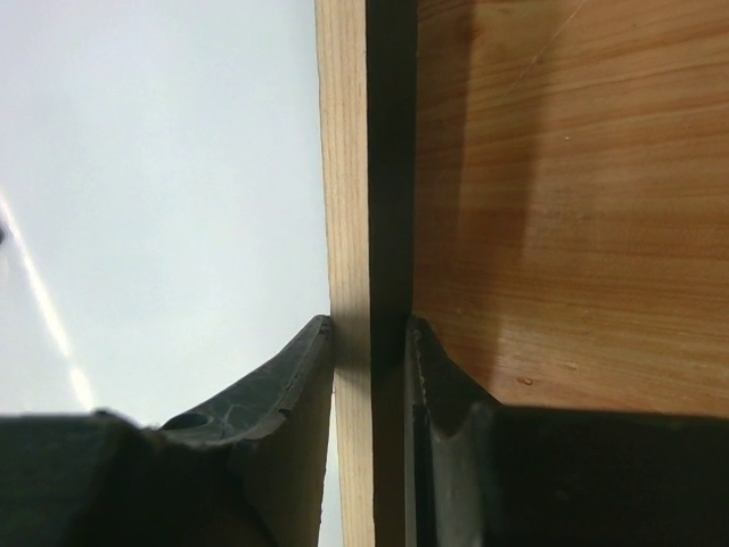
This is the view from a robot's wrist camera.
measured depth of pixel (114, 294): 11 inches.
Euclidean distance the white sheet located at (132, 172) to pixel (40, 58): 3 inches.
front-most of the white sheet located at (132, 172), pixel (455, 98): Pixel (455, 98).
